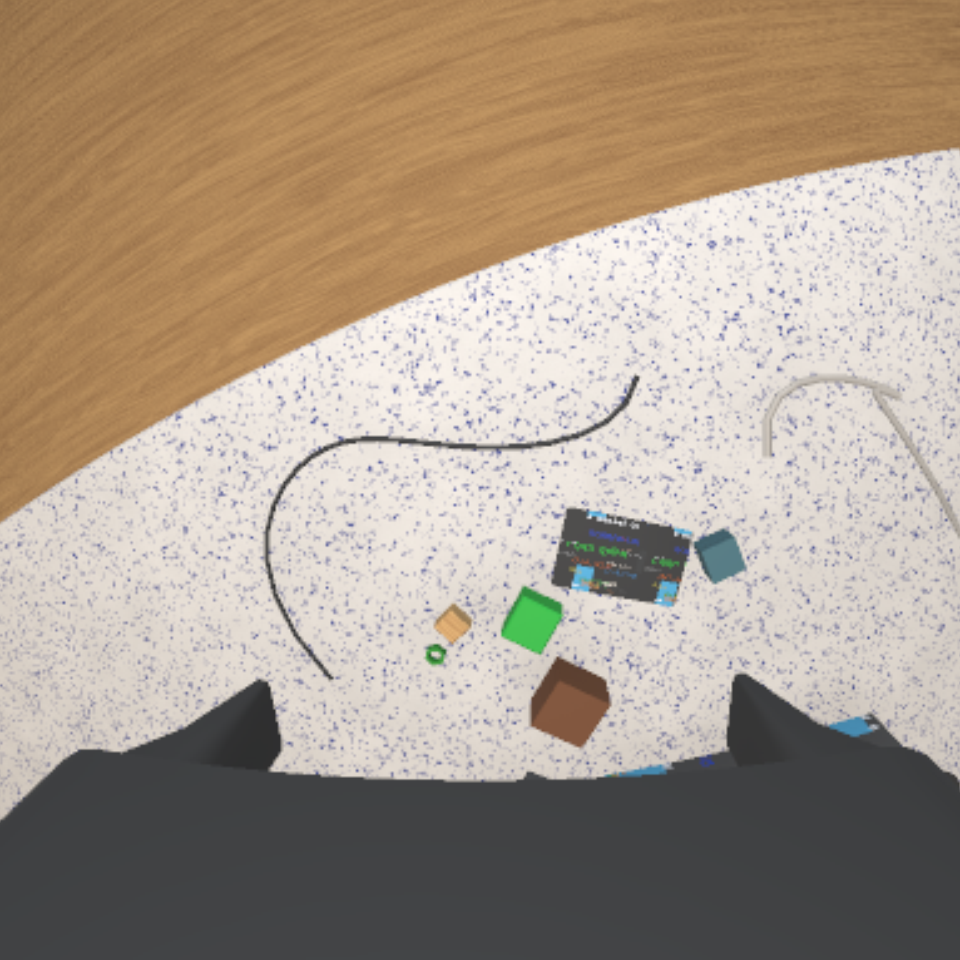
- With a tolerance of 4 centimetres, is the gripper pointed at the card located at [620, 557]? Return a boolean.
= False
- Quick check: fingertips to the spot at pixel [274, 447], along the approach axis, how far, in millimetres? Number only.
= 286
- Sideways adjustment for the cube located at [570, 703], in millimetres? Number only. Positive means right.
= +30
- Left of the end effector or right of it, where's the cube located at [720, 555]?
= right
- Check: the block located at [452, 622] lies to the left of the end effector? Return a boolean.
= True
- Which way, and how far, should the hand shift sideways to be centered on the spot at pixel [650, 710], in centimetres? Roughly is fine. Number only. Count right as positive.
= +9
